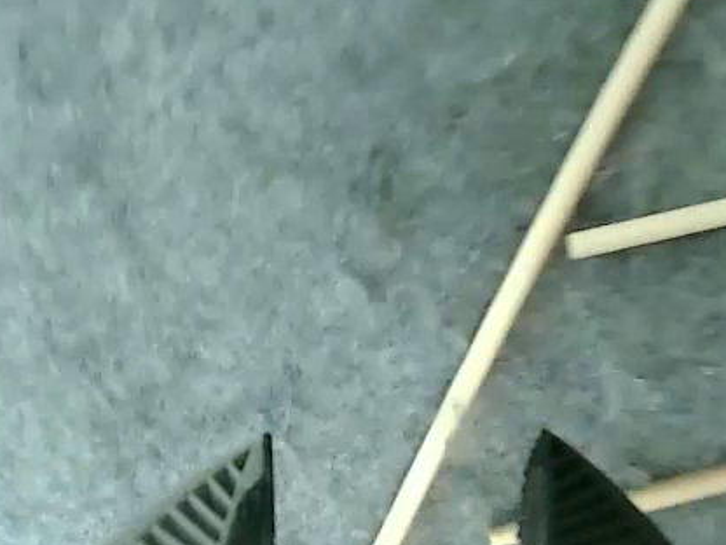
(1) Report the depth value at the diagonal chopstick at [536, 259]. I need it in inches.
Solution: The diagonal chopstick at [536, 259] is at a depth of 6.7 inches.
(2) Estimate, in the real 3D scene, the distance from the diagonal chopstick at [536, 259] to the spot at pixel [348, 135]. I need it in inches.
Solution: The estimated distance from the spot at pixel [348, 135] to the diagonal chopstick at [536, 259] is 1.9 inches.
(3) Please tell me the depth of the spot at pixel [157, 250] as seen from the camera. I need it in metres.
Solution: Looking through the camera, the spot at pixel [157, 250] is about 0.178 metres away.
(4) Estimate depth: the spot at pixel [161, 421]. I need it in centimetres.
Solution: Measured from the camera, the spot at pixel [161, 421] is 18.5 centimetres away.
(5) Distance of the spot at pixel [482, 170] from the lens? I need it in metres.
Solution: The depth of the spot at pixel [482, 170] is 0.171 metres.
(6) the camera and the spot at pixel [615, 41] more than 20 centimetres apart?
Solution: no
